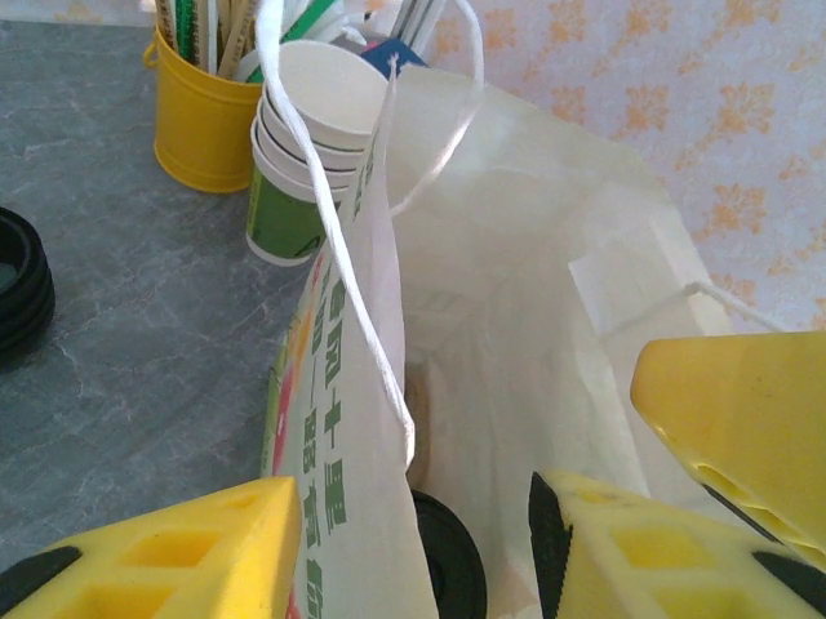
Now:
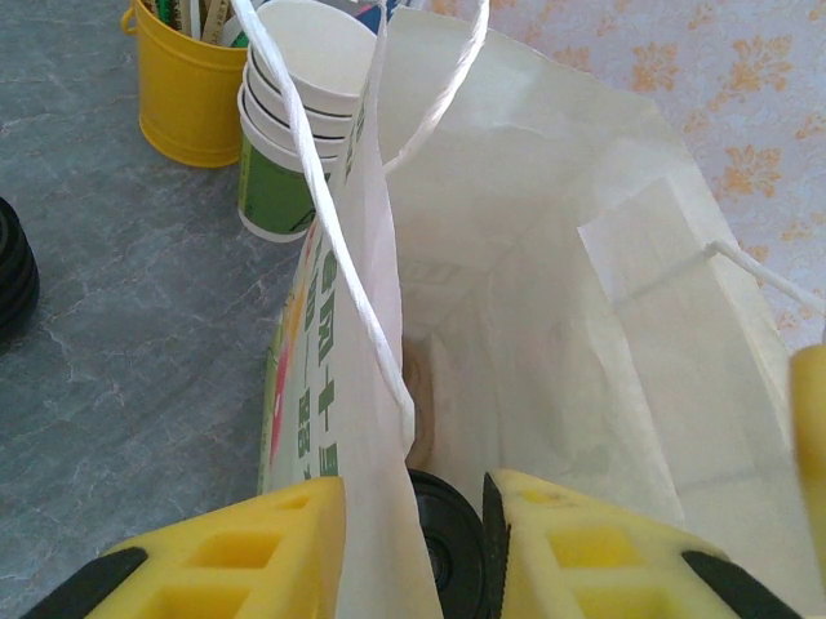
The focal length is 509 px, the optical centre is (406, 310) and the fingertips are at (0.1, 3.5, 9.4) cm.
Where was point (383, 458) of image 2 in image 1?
[385, 473]
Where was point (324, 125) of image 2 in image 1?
[333, 159]
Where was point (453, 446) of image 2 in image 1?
[448, 468]
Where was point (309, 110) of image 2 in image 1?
[319, 146]
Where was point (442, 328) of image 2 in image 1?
[439, 353]
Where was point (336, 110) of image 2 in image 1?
[344, 145]
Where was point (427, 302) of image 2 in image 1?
[426, 328]
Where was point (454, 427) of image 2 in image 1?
[450, 449]
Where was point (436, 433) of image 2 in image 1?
[432, 455]
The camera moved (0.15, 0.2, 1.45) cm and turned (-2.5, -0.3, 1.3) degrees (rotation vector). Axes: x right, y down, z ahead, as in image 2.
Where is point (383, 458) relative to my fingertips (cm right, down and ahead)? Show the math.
In image 1: (385, 473)
Lens distortion: small
With the camera's turn undone = (385, 473) rotated by (2.5, 0.3, -1.3) degrees = (391, 449)
Shift in y = 449 − 458 = -9 px, too small to triangulate
Depth by eye ≈ 9.4 cm
Right of the camera = (x − centre x) × depth ÷ focal length = (383 − 406) × 9.4 ÷ 509 = -0.4 cm
Down from the camera = (y − centre y) × depth ÷ focal length = (458 − 310) × 9.4 ÷ 509 = 2.7 cm
From the fingertips = (right, down, depth) − fingertips = (-0.4, 2.7, 9.4) − (0.1, 3.5, 9.4) = (-0.5, -0.8, 0.0) cm
Between the fingers? yes
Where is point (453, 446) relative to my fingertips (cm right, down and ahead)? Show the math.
In image 1: (448, 468)
Lens distortion: small
With the camera's turn undone = (448, 468) rotated by (2.5, 0.3, -1.3) degrees = (453, 443)
Shift in y = 443 − 446 = -3 px, too small to triangulate
Depth by eye ≈ 33.7 cm
Right of the camera = (x − centre x) × depth ÷ focal length = (453 − 406) × 33.7 ÷ 509 = 3.1 cm
Down from the camera = (y − centre y) × depth ÷ focal length = (446 − 310) × 33.7 ÷ 509 = 9.0 cm
From the fingertips = (right, down, depth) − fingertips = (3.1, 9.0, 33.7) − (0.1, 3.5, 9.4) = (3.0, 5.5, 24.3) cm
Between the fingers? no
